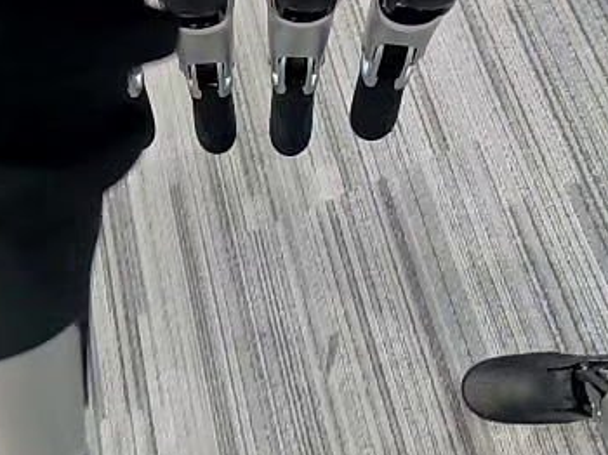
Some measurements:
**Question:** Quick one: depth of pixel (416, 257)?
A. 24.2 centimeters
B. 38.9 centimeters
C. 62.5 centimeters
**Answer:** C.

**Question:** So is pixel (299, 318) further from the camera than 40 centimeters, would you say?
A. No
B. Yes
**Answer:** B.

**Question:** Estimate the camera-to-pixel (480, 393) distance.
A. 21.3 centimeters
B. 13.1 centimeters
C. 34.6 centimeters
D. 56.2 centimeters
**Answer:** D.

